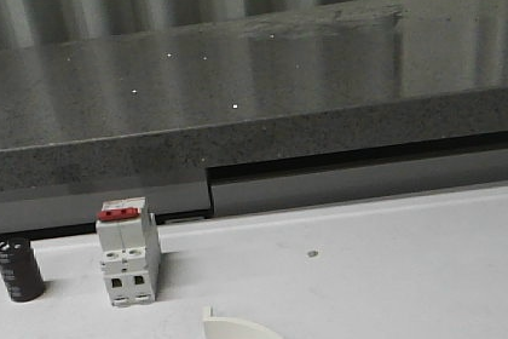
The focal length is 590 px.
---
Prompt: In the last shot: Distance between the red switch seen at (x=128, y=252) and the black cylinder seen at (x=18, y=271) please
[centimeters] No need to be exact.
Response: 10

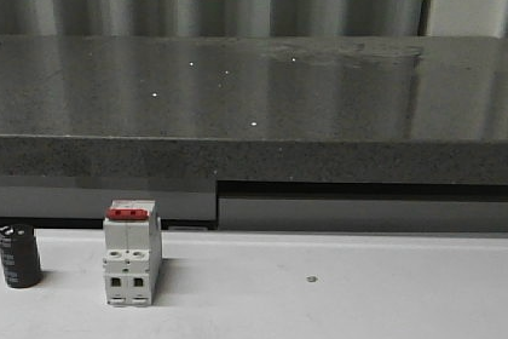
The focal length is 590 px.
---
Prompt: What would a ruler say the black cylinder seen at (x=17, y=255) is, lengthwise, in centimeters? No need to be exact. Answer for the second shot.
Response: 5

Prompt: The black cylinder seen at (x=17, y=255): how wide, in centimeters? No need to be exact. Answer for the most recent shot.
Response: 3

